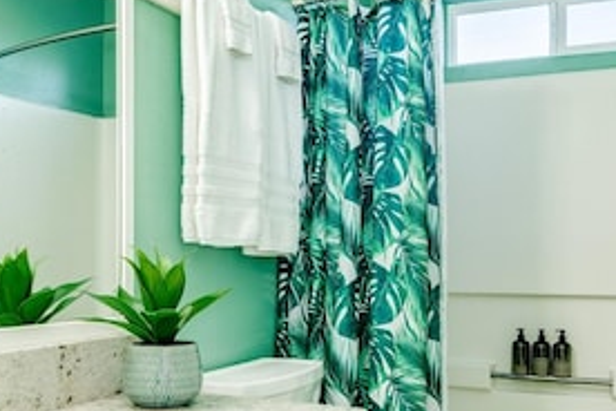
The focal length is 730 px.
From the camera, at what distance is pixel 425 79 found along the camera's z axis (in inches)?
88.4

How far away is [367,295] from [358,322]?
0.09 metres

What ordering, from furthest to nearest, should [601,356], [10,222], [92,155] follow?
[601,356] → [92,155] → [10,222]

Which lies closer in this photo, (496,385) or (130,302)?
(130,302)

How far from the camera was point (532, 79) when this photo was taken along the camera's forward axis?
2999 millimetres

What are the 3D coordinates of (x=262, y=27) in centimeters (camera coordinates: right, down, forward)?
(-13, -49, 211)

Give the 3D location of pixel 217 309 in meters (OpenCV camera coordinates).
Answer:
(-0.25, 0.29, 2.04)

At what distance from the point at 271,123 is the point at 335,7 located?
51 centimetres

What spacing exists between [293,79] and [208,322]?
0.77 metres

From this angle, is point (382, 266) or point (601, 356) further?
point (601, 356)

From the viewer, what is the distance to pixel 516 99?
9.90ft

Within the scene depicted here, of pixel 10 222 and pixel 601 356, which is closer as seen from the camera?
pixel 10 222

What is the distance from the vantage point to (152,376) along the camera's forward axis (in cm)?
135

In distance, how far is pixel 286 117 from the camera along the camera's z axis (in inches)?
86.1

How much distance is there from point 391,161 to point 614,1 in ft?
4.78

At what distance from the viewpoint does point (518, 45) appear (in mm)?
3135

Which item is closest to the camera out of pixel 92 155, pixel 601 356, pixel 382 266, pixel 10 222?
pixel 10 222

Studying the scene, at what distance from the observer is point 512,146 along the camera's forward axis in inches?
118

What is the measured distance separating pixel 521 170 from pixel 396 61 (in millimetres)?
997

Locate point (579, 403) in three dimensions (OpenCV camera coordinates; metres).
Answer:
(1.07, 0.78, 2.81)

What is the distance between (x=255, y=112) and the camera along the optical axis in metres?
2.00

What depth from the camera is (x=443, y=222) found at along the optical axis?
7.33 feet

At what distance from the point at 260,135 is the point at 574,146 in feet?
4.86
